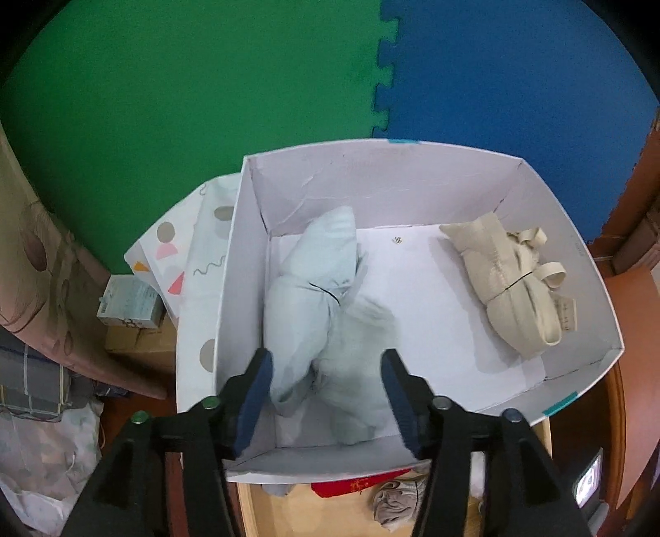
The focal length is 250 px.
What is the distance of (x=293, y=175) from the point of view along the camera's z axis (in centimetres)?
21.0

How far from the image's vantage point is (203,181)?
0.365 metres

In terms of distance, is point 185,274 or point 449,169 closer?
point 449,169

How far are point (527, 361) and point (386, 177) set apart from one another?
0.239m

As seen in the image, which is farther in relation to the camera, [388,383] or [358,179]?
[358,179]

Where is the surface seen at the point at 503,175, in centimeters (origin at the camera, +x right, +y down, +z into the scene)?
(19.8, -12.3, 21.3)

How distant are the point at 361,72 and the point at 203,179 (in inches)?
11.68

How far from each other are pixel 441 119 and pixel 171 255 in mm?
457

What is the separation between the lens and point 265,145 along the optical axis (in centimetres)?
33.6

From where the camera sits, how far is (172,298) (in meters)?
0.322

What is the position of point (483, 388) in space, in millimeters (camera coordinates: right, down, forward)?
(146, 96, 189)

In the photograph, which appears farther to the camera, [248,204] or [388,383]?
[248,204]

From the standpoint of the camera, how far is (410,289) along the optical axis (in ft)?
0.779

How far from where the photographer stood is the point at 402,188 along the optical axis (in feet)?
0.757

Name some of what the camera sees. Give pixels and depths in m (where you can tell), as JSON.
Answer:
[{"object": "rolled beige underwear", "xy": [512, 289], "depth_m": 0.181}, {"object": "small carton", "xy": [128, 302], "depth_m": 0.452}, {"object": "patterned lid", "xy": [194, 264], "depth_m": 0.257}, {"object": "pale blue-grey underwear", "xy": [305, 298]}, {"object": "white cardboard box", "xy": [413, 182], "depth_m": 0.225}, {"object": "green foam mat", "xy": [186, 74]}]

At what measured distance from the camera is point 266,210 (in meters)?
0.238

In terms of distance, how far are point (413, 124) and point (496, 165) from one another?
168mm

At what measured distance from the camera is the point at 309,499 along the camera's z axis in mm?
249
